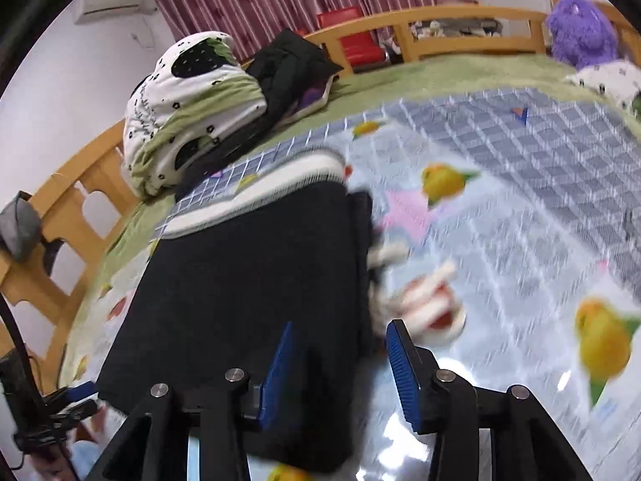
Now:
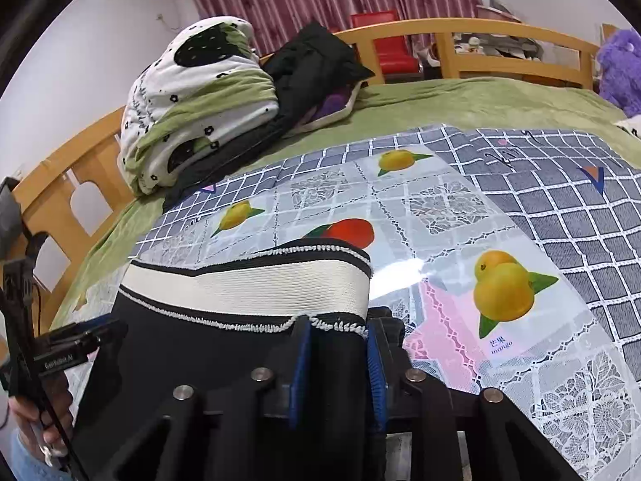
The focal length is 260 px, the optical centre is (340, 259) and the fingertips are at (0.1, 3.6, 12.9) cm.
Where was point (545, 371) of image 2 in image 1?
[476, 222]
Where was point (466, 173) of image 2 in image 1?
[417, 129]
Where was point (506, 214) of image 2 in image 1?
[446, 148]
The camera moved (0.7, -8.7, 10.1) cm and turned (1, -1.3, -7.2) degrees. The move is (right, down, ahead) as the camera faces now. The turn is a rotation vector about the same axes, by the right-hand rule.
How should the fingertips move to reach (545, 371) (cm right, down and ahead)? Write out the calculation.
In image 1: (476, 222)
Lens distortion: too large to triangulate
Depth ≈ 11.6 cm
Right of the camera ≈ 13.1 cm
Down from the camera ≈ 7.1 cm
From the fingertips = (right, down, depth) - fingertips = (13.1, 7.1, 11.6) - (0.1, 3.6, 12.9) = (13.0, 3.5, -1.3) cm
Between the fingers? no
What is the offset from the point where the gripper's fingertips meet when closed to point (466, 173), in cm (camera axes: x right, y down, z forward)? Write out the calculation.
In image 1: (417, 129)
Lens distortion: large, but it has little effect on this depth
Corrected for the turn = (417, 129) rotated by (-1, 1.3, 7.2) degrees = (438, 145)
Shift in x = 438 - 466 = -28 px
Pixels from centre = 438 - 340 = 98 px
Depth = (focal length · move right - pixels from centre · move ahead) / shift = (260 · 0.7 - 98 · 10.1) / (-28) = (182 - 989.8) / (-28) = -807.8 / (-28) = 28.8 cm
Right of the camera ≈ 15.8 cm
Down from the camera ≈ -11.0 cm
From the fingertips = (right, down, depth) - fingertips = (15.8, -11.0, 28.8) - (0.1, 3.6, 12.9) = (15.7, -14.6, 15.9) cm
Between the fingers? no
